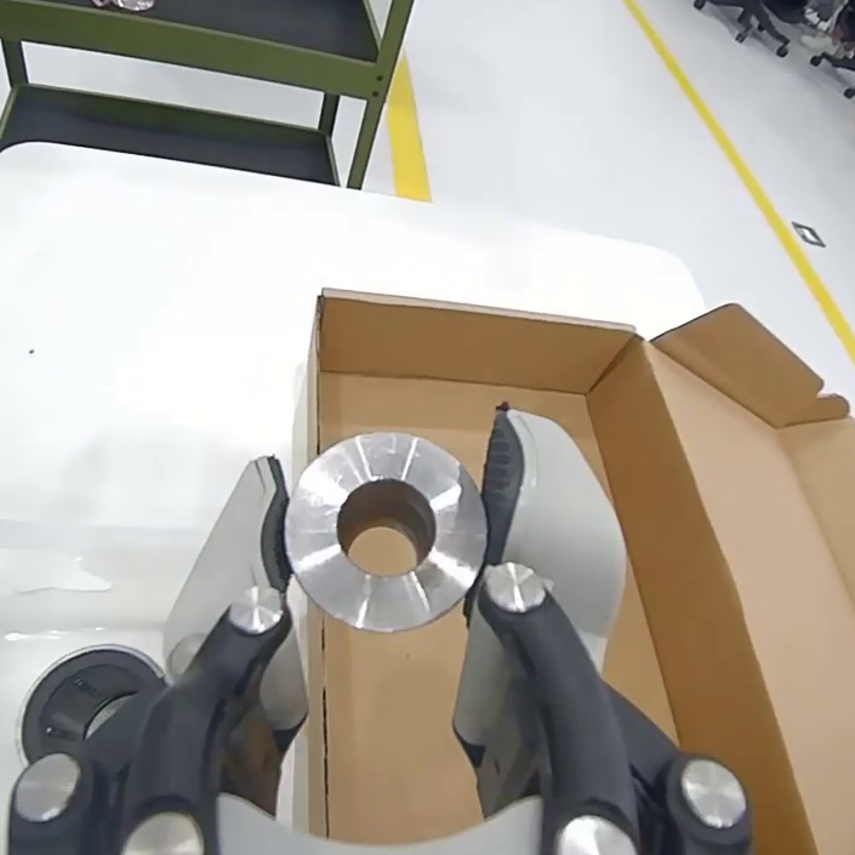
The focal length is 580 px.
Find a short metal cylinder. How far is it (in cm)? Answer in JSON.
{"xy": [422, 485], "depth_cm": 11.4}
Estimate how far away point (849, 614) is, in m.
0.39
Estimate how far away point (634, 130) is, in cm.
193.9
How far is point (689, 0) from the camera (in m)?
2.87
